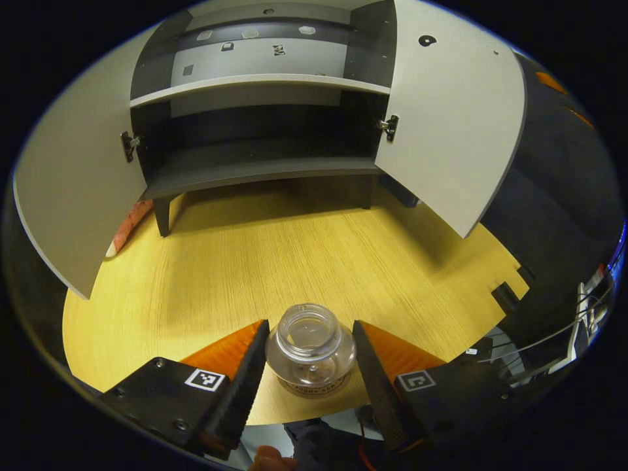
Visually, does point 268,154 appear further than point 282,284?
Yes

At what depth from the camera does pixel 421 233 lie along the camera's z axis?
16.04 inches

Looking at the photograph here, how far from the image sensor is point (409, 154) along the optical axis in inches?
11.19

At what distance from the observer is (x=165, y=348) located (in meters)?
0.185

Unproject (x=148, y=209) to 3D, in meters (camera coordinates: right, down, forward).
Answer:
(-0.389, -0.071, 0.375)

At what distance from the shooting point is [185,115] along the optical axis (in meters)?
0.387

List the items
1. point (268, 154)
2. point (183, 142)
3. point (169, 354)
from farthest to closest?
point (183, 142) → point (268, 154) → point (169, 354)

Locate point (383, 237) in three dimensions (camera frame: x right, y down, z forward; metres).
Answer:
(0.132, 0.005, 0.386)

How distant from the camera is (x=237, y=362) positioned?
86mm

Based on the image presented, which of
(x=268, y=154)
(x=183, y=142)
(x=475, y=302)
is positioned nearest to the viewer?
(x=475, y=302)

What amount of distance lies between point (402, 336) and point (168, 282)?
1.184 ft

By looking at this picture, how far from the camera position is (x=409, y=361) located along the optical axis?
0.276 ft

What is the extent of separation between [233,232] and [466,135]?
411 mm

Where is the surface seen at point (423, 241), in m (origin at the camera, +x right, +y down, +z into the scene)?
(0.225, 0.012, 0.388)

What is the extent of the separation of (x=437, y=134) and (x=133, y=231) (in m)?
0.609

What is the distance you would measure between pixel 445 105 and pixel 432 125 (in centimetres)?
4.4

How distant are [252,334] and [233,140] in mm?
518

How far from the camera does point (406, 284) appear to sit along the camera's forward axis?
0.997ft

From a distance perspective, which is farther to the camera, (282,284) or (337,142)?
(337,142)

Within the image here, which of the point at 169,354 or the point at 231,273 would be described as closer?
the point at 169,354

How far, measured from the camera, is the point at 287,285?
291 mm

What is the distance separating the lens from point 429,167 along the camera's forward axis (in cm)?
25.5

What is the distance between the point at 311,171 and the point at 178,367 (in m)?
0.332
